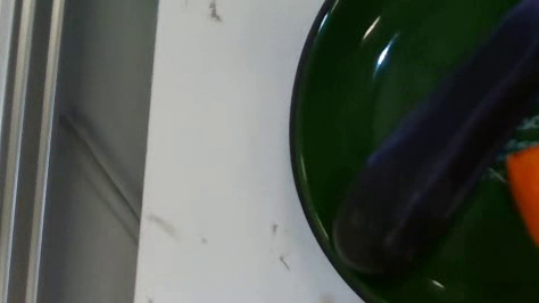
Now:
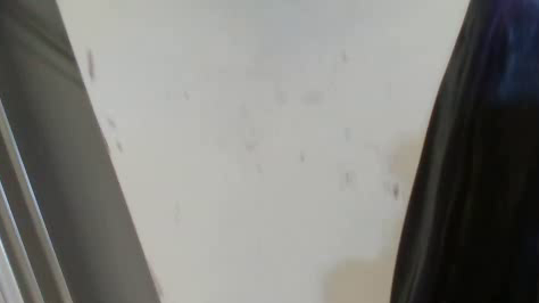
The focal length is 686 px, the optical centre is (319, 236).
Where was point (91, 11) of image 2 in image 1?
[170, 268]
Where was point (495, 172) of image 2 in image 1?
out of view
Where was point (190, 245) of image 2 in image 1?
out of view
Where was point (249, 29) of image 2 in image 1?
out of view
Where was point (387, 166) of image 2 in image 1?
out of view
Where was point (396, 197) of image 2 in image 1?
out of view
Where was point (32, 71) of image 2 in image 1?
[83, 210]
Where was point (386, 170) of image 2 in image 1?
out of view
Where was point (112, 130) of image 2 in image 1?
out of view
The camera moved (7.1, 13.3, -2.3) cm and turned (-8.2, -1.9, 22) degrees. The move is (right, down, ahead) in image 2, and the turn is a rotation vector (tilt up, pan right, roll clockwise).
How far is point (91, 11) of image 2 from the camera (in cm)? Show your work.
Same point in image 1: (170, 268)
Lens distortion: small
With the camera's turn undone = (170, 268) rotated by (8.2, 1.9, -22) degrees = (197, 221)
Shift in y = 221 - 11 = 210 px
Pixels from centre = 221 - 236 = -15 px
Depth = (focal length * move down - pixels from centre * move ahead) / shift = (686 * 13.3 - (-15) * (-2.3)) / 210 = (9123.8 - 34.5) / 210 = 9089.3 / 210 = 43.3 cm
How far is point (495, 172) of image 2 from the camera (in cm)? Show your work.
Same point in image 1: out of view, so can't triangulate
Depth by eye ~ 14.9 cm
